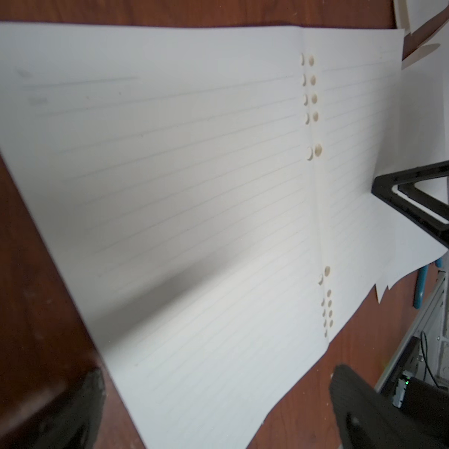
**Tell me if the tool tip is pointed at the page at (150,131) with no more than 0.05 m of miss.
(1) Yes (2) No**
2

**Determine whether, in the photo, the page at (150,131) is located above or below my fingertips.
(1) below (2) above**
2

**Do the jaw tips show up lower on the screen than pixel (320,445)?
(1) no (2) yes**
1

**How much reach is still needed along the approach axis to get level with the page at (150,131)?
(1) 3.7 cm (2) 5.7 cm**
1

